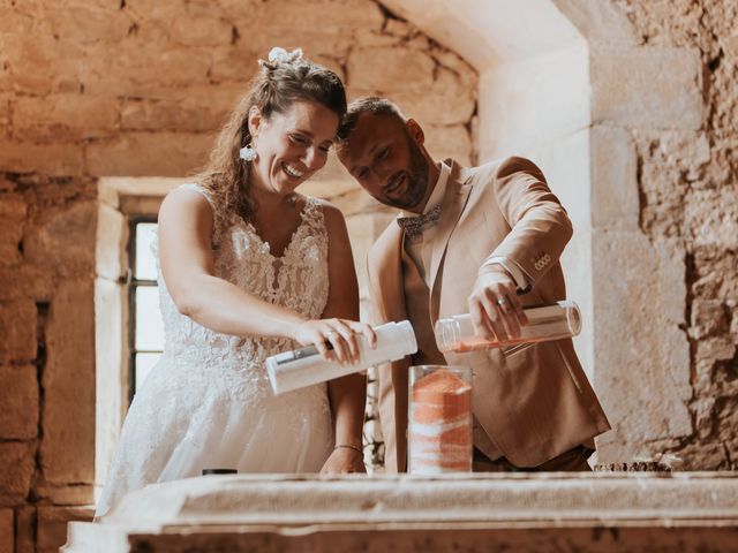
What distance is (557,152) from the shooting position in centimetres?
374

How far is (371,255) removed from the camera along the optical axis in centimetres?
251

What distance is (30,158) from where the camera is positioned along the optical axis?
3980 millimetres

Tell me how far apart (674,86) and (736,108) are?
0.23m

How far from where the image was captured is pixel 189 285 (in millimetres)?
2082

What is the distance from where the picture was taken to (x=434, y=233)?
246cm

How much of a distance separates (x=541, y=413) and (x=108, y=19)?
2.56 metres

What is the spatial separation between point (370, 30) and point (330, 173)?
1.98ft

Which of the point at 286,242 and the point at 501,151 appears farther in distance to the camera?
the point at 501,151

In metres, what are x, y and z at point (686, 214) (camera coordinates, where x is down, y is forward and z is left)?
(-0.20, 3.58, -1.04)

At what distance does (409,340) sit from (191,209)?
73 centimetres

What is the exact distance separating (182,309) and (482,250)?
0.68 m

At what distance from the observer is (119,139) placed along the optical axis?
402 cm

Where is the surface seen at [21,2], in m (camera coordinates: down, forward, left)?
(-1.02, 4.07, 1.29)

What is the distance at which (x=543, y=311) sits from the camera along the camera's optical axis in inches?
71.7

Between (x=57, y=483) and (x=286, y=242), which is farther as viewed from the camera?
(x=57, y=483)

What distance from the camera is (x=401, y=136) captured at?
2.41m

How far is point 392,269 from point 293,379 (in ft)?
2.68

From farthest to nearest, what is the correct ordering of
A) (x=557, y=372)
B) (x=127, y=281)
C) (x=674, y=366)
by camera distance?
(x=127, y=281) → (x=674, y=366) → (x=557, y=372)

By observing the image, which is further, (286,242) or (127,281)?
(127,281)

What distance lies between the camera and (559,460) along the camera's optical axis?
2.31m

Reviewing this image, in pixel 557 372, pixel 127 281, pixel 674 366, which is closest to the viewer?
pixel 557 372

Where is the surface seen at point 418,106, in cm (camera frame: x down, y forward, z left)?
(-65, 419, -19)
